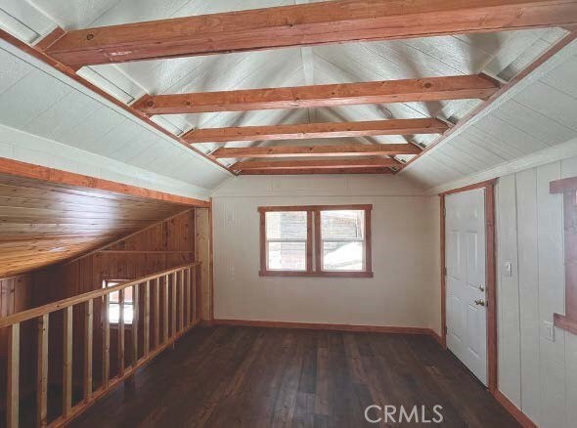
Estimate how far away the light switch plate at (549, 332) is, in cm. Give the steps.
Endpoints: (548, 320), (548, 340)
Real size ~ 13.6 cm
Size in pixels = 340 - 320 = 20 px
Focal length ~ 280 px
Depth = focal length * real size / size in pixels = 280 * 13.6 / 20 = 190.4 cm
